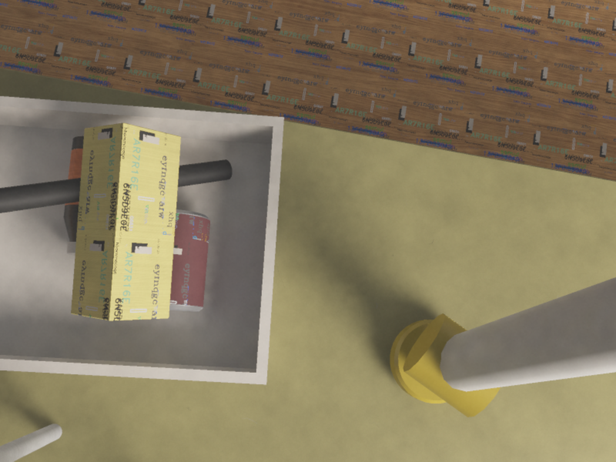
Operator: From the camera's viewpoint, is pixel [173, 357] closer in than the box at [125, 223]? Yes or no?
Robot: no
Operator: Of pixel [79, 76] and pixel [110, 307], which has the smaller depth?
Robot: pixel [110, 307]
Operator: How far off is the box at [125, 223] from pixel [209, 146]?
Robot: 20.3cm
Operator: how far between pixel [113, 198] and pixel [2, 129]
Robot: 26.1cm
